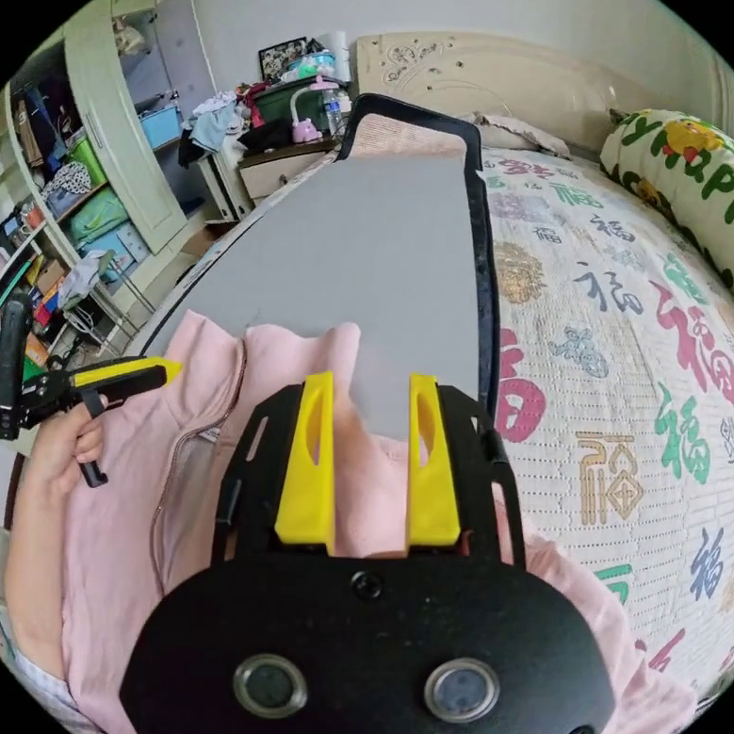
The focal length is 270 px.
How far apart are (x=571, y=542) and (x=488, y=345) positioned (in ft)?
0.618

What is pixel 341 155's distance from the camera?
0.790 metres

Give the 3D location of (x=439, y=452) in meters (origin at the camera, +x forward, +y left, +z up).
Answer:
(0.078, -0.023, -0.027)

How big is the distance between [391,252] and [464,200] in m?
0.253

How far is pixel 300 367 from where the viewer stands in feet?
0.696

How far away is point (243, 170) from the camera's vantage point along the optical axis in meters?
1.081

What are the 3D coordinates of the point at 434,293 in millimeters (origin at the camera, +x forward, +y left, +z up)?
(291, -77, 84)

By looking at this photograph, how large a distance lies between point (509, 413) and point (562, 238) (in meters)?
0.375

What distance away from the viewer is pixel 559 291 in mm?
282

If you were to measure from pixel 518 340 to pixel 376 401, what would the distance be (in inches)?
6.38

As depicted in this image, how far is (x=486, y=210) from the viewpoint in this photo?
425 mm

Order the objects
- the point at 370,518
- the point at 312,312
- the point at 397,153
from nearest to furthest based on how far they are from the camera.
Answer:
the point at 370,518 < the point at 312,312 < the point at 397,153

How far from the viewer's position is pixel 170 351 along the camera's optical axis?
0.258m

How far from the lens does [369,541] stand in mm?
135

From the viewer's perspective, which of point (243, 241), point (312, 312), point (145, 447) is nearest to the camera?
point (145, 447)

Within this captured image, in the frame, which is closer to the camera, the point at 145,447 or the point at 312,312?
the point at 145,447

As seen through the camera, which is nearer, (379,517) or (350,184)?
(379,517)

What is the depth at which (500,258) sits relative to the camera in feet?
1.095

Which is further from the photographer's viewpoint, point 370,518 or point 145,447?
point 145,447

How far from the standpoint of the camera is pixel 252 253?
42.6cm

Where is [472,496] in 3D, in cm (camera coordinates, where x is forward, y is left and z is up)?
(6.5, -2.9, -3.5)

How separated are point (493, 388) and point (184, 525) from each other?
0.285 m

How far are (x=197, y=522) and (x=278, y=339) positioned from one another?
16.3 cm
